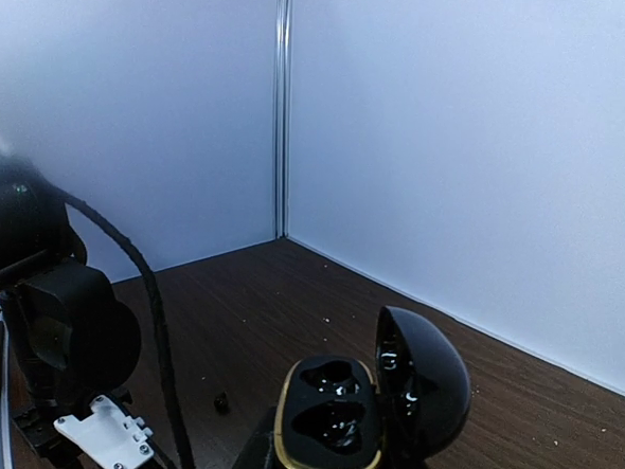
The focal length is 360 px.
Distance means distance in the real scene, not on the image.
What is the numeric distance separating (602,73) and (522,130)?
0.532ft

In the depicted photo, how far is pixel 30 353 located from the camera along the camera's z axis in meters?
0.19

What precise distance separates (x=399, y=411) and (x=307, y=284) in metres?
0.66

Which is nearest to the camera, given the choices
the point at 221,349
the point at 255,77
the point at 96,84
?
the point at 221,349

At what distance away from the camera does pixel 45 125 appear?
551 millimetres

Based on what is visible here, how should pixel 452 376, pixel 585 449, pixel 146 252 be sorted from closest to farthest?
1. pixel 452 376
2. pixel 585 449
3. pixel 146 252

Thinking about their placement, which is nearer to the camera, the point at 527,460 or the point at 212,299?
the point at 527,460

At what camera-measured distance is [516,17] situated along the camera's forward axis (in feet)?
1.42

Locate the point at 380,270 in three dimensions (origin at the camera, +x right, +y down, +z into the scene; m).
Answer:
(0.148, 0.078, 0.770)

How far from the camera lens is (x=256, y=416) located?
399 millimetres

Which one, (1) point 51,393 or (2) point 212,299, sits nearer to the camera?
(1) point 51,393

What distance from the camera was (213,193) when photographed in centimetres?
86.4

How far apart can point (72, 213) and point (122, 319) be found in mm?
605

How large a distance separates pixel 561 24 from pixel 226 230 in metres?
0.86

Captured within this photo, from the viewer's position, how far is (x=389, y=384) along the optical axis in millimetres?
83

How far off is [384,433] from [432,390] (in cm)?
1.4

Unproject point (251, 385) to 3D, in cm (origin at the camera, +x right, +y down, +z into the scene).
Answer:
(-8.3, 20.4, 45.1)

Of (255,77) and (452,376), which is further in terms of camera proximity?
(255,77)

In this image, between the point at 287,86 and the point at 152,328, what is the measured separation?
665mm

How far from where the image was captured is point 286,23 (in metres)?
0.82

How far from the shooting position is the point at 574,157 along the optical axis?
42.5 centimetres

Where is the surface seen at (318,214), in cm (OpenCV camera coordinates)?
(1.5, -5.0, 89.5)

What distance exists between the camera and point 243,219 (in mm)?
945
